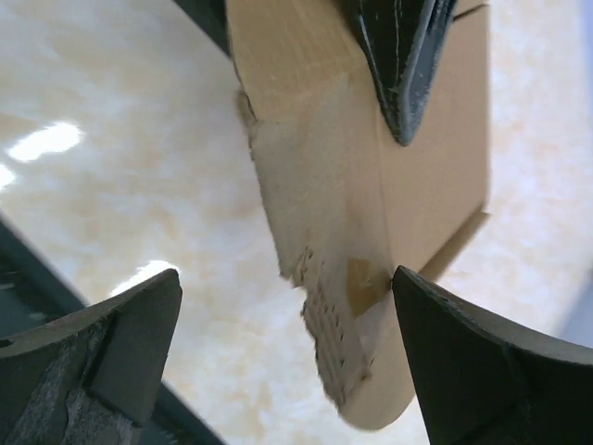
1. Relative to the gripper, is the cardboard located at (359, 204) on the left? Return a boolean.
False
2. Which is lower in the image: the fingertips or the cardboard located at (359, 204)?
The fingertips
